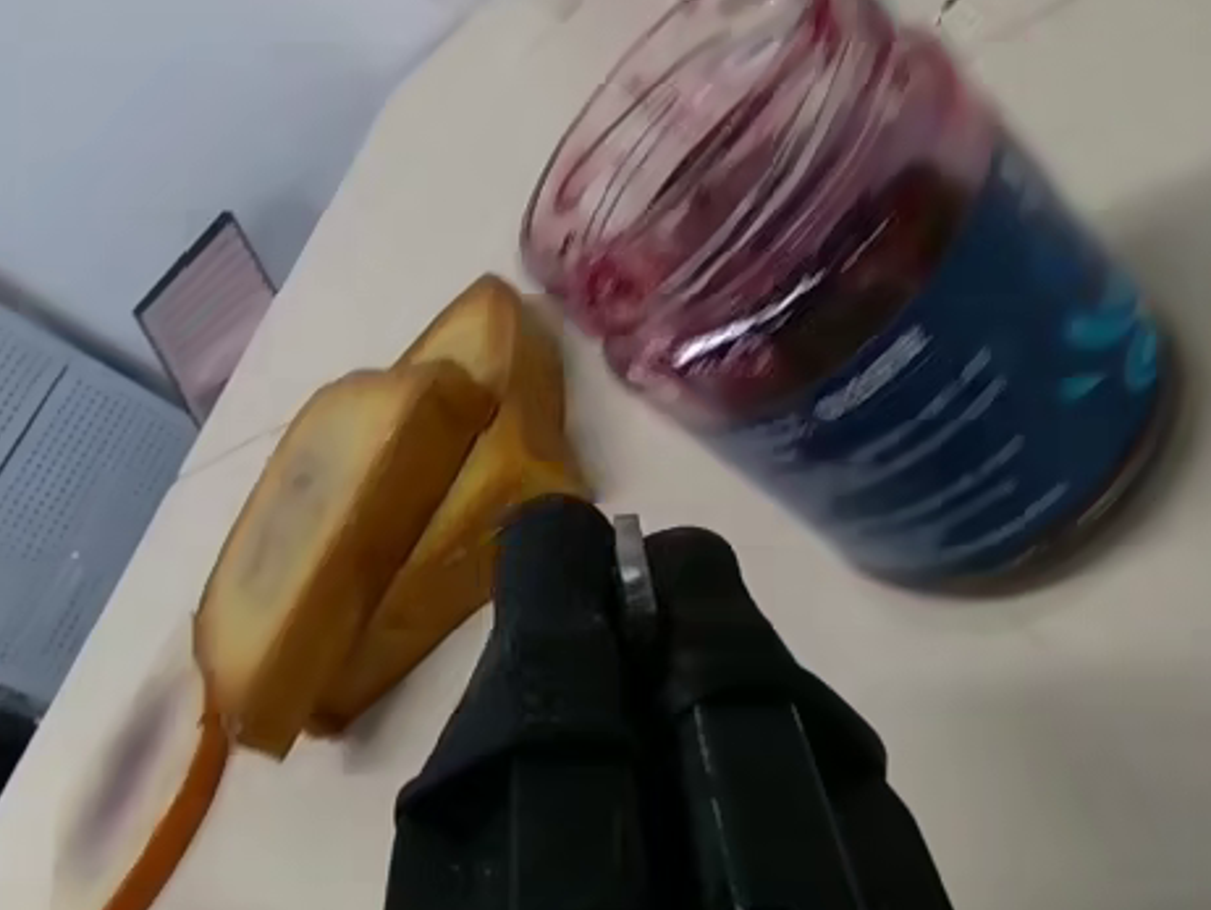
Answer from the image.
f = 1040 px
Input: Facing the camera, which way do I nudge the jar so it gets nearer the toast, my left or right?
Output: right
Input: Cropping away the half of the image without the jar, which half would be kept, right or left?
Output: right
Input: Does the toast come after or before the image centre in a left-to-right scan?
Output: before
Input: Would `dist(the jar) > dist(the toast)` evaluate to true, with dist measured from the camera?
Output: no
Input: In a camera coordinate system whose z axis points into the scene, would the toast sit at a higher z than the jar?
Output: yes
